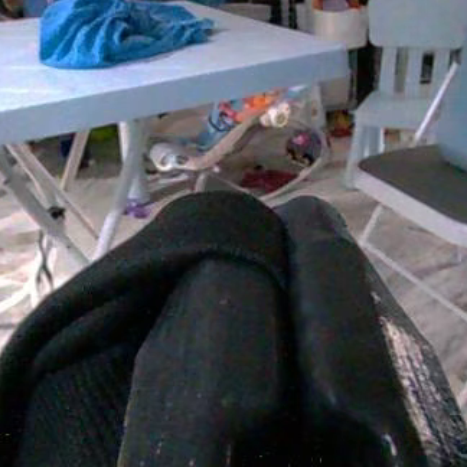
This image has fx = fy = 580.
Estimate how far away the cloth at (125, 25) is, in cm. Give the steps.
Actual size ~ 25.5 cm
Endpoints: (41, 25), (211, 25)
Apparent size = 211 - 41 = 170 px
Distance = focal length * actual size / apparent size = 580 * 25.5 / 170 = 87.0 cm
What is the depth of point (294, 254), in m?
0.079
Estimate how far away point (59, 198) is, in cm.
118.6
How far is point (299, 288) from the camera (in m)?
0.072
